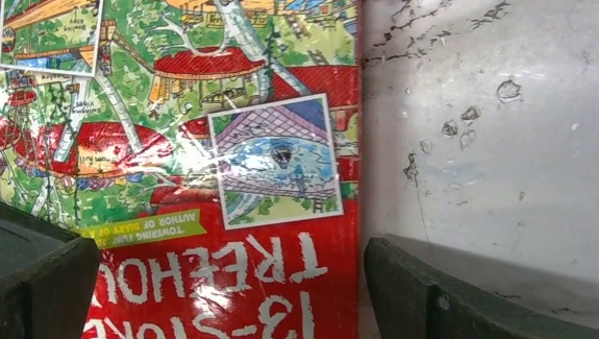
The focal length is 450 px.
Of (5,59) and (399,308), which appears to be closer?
(399,308)

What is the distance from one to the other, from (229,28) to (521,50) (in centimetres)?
8.4

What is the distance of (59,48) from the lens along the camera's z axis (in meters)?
0.15

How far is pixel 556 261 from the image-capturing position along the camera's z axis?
0.13 metres

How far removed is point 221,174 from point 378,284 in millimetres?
59

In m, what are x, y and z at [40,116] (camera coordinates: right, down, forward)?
(-0.092, -0.019, 0.151)

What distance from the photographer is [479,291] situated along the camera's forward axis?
3.96 inches

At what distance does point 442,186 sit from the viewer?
0.15m

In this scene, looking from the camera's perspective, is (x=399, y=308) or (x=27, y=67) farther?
(x=27, y=67)

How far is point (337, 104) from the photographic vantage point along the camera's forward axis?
14.0 cm

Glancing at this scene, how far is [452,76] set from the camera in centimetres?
14.3

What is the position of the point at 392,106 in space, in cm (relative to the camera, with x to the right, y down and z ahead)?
(3.0, -2.1, 15.5)

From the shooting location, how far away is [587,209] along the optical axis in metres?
0.12

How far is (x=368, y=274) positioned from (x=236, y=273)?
0.04 meters

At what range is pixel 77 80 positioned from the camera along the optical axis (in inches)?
5.86

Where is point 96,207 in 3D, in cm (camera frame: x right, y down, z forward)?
(-7.1, 1.3, 15.0)

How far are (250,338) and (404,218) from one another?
65 millimetres

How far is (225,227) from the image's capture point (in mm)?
144

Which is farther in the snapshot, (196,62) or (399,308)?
(196,62)

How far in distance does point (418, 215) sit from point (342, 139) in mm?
37
